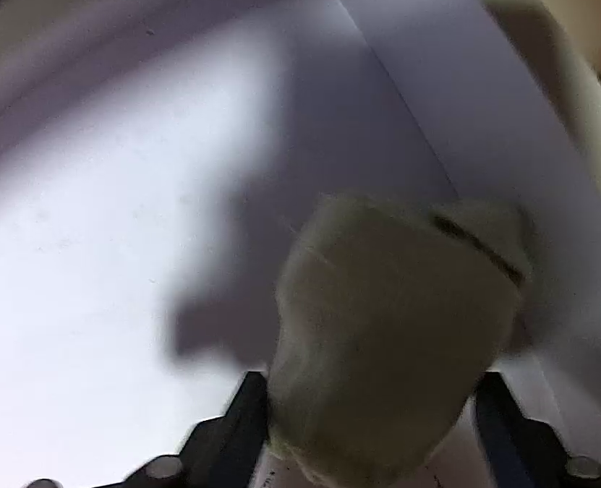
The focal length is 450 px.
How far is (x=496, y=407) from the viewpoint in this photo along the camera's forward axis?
0.09m

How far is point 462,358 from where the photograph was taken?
0.309ft

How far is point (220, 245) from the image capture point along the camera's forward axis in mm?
163

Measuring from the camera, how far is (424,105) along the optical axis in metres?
0.15

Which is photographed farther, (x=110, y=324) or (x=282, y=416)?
(x=110, y=324)

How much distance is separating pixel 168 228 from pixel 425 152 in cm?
10.2

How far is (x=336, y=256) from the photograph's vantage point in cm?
10.2

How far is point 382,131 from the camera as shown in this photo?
0.540ft

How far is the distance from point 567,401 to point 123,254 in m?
0.18

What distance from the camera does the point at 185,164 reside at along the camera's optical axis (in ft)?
0.55

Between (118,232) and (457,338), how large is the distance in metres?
0.13

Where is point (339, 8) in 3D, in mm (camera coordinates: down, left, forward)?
(-103, -13, 175)

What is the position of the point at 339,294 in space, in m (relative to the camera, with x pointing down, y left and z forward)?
(0.011, -0.009, 0.099)

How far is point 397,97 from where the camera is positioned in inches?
6.55

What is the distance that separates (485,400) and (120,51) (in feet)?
0.65

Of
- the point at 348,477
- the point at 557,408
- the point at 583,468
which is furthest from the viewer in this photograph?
the point at 557,408

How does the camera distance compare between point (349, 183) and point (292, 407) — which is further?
point (349, 183)

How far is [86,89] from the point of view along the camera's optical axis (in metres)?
0.18

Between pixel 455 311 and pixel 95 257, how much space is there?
0.14 meters

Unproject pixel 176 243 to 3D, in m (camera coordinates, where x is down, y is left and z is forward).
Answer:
(-0.001, 0.047, 0.164)

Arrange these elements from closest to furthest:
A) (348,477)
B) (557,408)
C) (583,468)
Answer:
(583,468) → (348,477) → (557,408)

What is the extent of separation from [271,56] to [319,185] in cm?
6.1
